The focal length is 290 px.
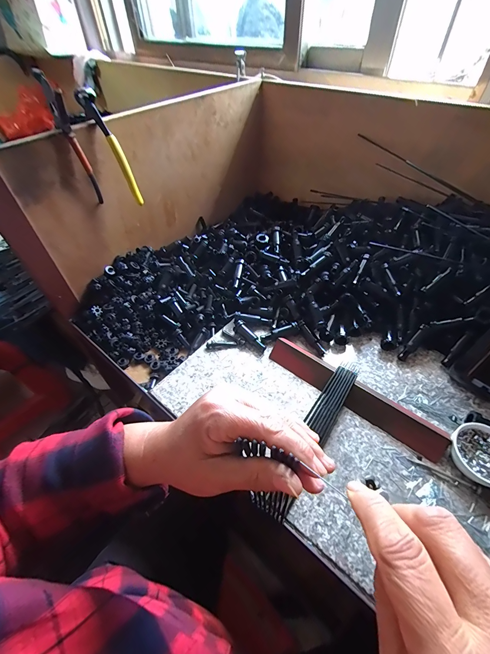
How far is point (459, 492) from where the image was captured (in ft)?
1.147

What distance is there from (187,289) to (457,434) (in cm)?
48.5

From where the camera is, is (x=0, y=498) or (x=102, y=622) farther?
(x=0, y=498)

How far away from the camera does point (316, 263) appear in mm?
532

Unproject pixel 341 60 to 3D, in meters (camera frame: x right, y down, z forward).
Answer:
(0.227, -0.626, 0.685)

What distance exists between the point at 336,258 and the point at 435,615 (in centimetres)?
50.0

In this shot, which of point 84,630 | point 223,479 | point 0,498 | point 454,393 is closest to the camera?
point 223,479

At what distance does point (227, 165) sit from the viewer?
2.314ft

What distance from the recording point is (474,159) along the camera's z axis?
1.652ft

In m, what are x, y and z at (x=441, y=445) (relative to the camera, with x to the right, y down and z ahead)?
(0.251, 0.151, 0.372)

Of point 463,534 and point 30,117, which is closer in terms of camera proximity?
point 463,534

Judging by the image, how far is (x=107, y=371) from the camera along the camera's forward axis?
1.251 metres

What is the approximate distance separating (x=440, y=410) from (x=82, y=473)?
448mm

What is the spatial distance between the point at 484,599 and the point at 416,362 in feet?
1.371

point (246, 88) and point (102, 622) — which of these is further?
point (246, 88)

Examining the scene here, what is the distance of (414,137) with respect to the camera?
0.532m

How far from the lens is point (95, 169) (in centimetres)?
47.1

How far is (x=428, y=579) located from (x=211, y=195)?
0.738 m

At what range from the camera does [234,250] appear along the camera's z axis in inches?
24.42

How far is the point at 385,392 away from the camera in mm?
439

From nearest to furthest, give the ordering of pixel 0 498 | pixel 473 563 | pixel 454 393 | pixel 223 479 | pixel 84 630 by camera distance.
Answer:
pixel 473 563
pixel 223 479
pixel 84 630
pixel 0 498
pixel 454 393

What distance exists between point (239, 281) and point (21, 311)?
17.08 inches

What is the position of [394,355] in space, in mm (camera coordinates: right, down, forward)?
(247, 46, 481)
